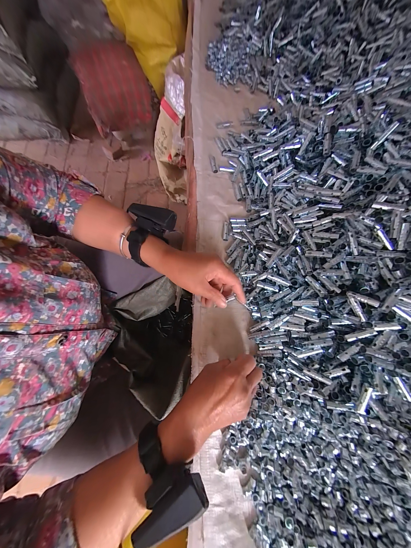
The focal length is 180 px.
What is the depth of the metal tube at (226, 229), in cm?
36.2
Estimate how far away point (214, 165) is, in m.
0.395
